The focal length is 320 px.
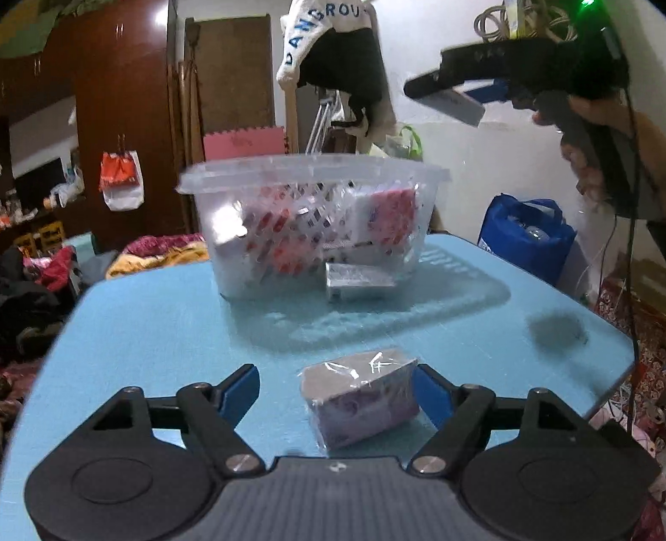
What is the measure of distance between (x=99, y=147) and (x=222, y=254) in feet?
7.805

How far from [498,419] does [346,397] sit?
0.069m

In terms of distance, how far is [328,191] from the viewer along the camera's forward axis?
283mm

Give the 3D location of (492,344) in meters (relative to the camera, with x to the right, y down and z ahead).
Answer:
(0.138, 0.061, 0.244)

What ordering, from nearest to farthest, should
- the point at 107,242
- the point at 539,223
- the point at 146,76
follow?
the point at 539,223 → the point at 146,76 → the point at 107,242

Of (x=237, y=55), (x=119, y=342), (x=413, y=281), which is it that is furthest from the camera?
(x=237, y=55)

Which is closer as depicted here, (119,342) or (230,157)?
(119,342)

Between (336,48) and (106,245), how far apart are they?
83.58 inches

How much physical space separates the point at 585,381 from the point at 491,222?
62.2 centimetres

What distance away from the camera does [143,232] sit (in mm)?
2115

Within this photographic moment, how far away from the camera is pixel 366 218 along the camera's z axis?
0.317 m

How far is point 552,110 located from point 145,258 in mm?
1298

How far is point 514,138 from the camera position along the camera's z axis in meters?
0.725

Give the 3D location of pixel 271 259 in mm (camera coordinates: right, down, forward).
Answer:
(-58, -11, 296)

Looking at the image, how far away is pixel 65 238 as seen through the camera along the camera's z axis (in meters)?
1.847

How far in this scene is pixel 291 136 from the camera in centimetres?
273.1

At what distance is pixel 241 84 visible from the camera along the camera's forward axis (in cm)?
241.4

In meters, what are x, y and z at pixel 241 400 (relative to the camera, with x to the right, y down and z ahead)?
(-0.037, 0.052, 0.115)

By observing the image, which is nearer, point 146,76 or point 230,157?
point 146,76

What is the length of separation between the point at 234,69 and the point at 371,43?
1.723 metres

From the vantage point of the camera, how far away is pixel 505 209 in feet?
2.420

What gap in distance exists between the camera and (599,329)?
25.5 cm
